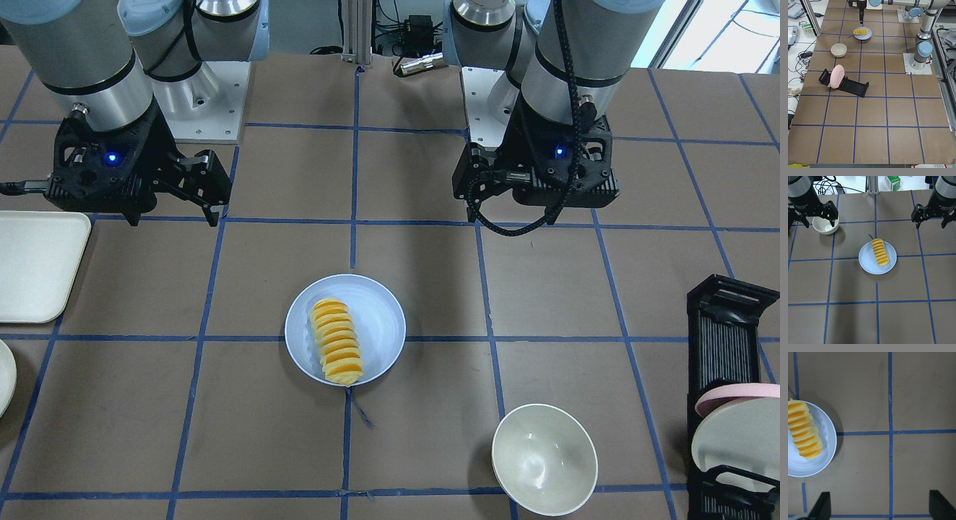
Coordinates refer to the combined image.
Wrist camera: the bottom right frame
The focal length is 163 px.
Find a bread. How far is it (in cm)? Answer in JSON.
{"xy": [801, 429], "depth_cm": 38.7}
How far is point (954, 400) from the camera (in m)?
0.42
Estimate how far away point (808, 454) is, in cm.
40.5
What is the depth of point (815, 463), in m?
0.44
